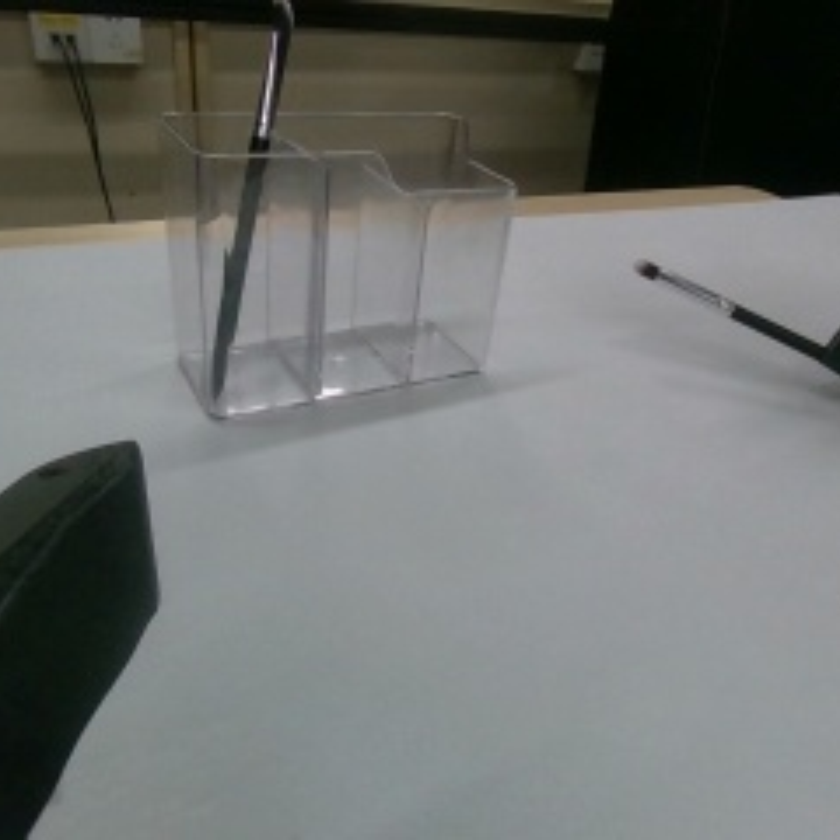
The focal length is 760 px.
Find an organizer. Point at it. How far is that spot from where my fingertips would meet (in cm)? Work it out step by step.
Where the fingertips would meet: at (496, 470), depth ~ 11.4 cm
Organizer: at (383, 218), depth ~ 27.7 cm
Forward = object depth - fingertip depth = 27.7 - 11.4 = 16.3 cm
Right of the fingertips ~ -2.7 cm
Down from the fingertips ~ -8.1 cm
Distance = sqrt(forward**2 + right**2 + down**2) = sqrt(16.3**2 + (-2.7)**2 + (-8.1)**2) = 18.4 cm
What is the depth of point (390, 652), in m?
0.209
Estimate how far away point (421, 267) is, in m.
0.297
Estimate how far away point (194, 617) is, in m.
0.212
